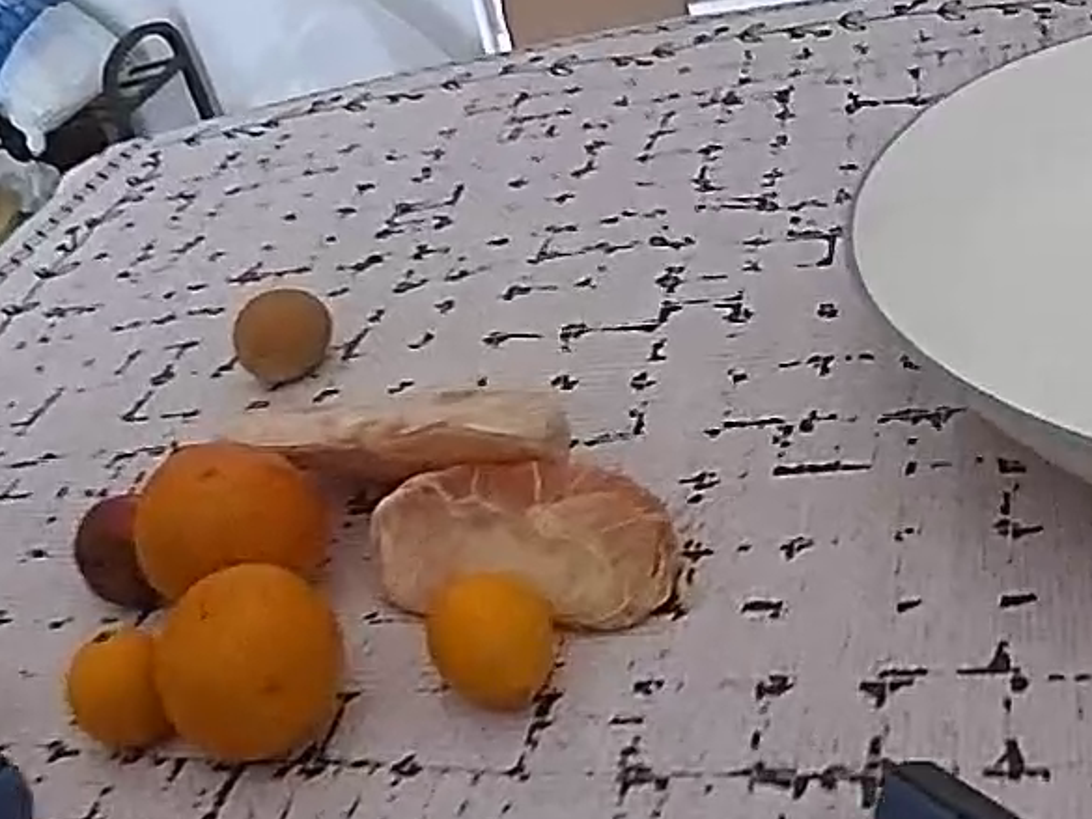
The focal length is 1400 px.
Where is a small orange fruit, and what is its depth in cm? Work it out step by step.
Pixel: (495, 640)
Edge pixels: (491, 573), (491, 707)
Size in the image = 707 - 573 = 134 px
True size ≈ 2.5 cm
Distance from the camera = focal length × true size / size in the image = 1400 × 2.5 / 134 = 26.1 cm
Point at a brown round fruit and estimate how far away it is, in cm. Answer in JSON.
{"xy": [288, 329], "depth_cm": 38.0}
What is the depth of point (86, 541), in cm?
32.4
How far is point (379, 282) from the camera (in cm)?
42.8
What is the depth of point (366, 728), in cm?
27.0
